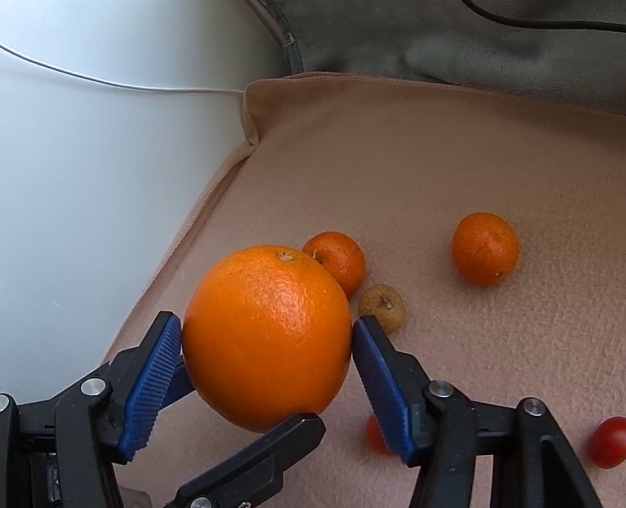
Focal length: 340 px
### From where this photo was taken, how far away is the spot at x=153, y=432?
About 21.1 cm.

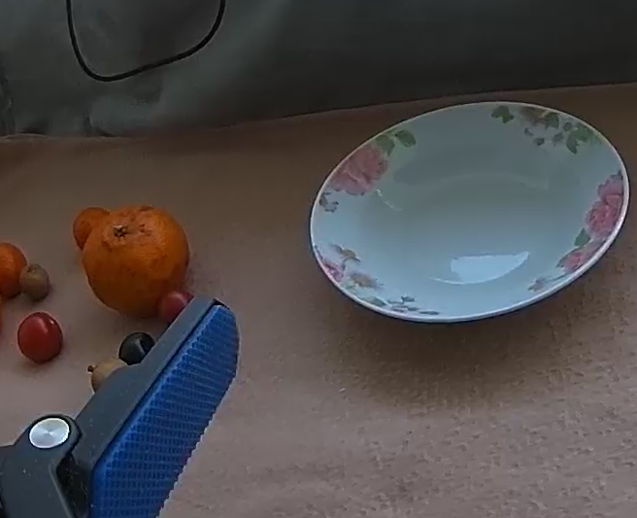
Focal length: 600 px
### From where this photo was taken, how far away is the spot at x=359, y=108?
About 44.0 cm.

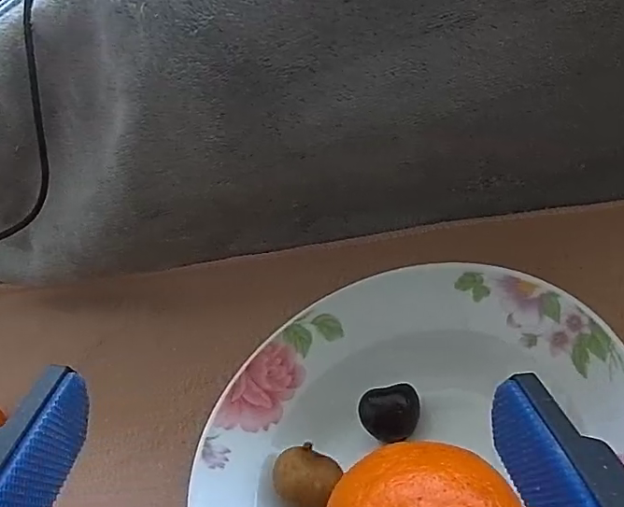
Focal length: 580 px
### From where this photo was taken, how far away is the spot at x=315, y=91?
About 21.8 cm.

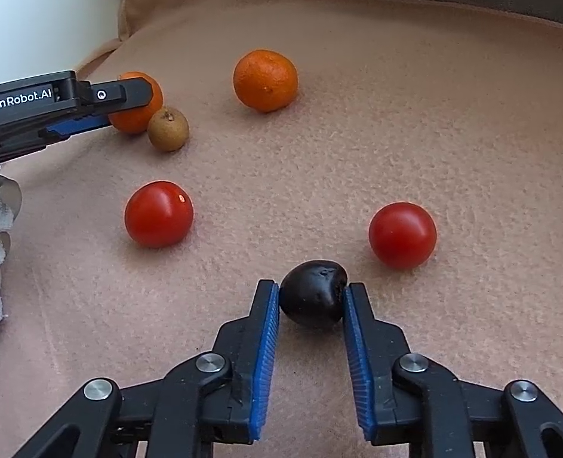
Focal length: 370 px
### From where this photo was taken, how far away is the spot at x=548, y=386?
About 9.2 cm.

